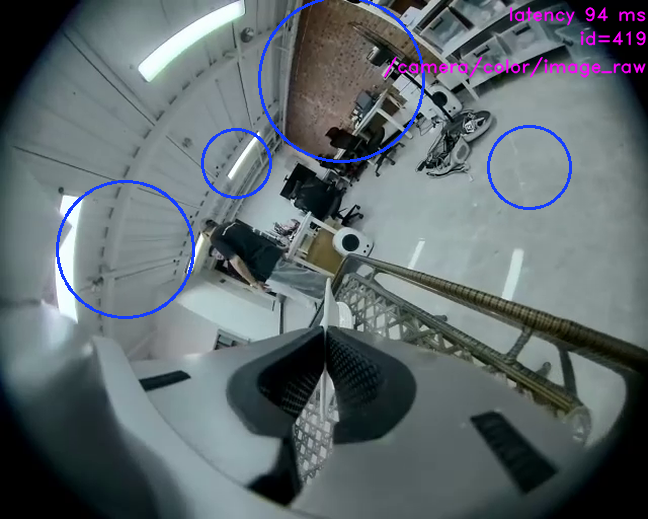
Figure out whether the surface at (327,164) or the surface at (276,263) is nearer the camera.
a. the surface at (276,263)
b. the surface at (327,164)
a.
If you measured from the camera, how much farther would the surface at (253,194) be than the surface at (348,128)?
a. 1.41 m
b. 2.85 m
a.
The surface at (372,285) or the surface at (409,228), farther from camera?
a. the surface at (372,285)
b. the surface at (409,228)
b.
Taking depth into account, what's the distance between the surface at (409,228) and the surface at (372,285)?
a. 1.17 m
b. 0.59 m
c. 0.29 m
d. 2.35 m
a.
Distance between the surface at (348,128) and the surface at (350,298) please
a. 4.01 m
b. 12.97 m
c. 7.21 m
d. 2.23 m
a.
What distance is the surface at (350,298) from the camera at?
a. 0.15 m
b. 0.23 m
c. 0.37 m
c.
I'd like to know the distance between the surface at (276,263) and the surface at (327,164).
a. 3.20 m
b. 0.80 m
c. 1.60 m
a.
